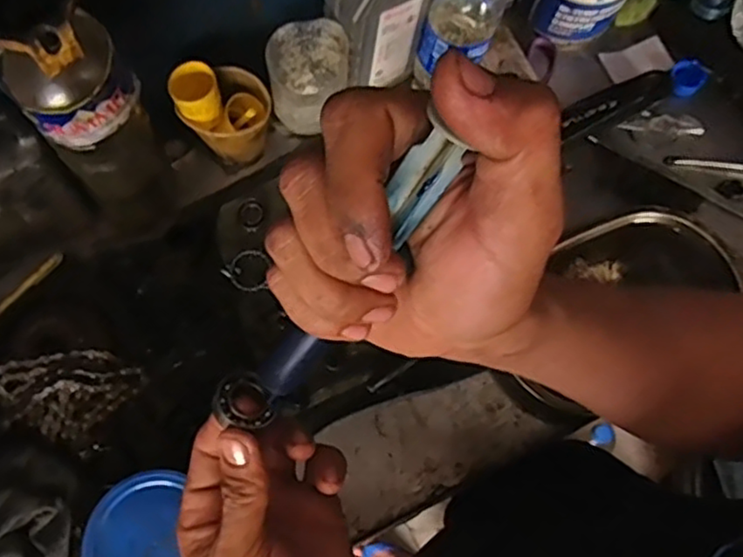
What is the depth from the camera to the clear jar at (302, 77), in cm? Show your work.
Edges: (307, 19), (307, 137)
Real span across the line of sight ≈ 10.8 cm
Span in pixels = 137 − 19 = 118 px
Focal length ≈ 670 px
Depth = focal length × real span / span in pixels = 670 × 10.8 / 118 = 61.3 cm
